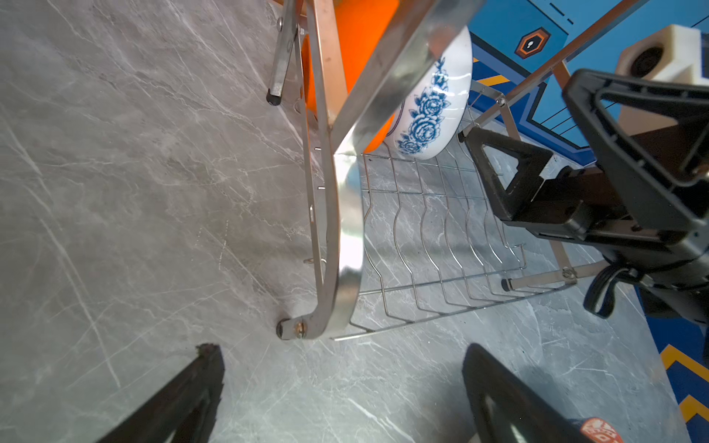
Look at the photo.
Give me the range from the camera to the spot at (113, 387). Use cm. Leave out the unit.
15.9

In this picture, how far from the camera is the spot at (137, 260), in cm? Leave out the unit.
18.5

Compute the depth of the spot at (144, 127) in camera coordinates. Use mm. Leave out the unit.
216

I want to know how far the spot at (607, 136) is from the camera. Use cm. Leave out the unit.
12.1

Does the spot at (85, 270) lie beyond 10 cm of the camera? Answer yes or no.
yes

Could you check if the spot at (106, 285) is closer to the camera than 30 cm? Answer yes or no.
yes

